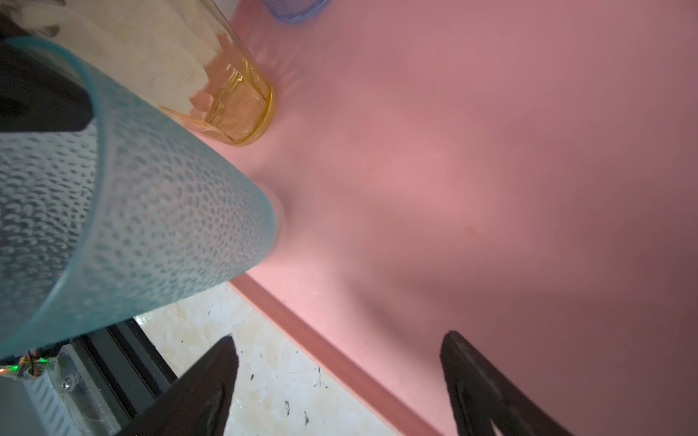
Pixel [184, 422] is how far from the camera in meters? 0.065
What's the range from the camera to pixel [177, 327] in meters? 0.197
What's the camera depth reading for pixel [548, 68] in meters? 0.135
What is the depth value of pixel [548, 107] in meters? 0.133
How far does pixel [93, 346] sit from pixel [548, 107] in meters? 0.385
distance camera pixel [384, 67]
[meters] 0.164
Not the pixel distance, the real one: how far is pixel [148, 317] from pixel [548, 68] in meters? 0.328
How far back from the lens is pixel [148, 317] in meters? 0.207
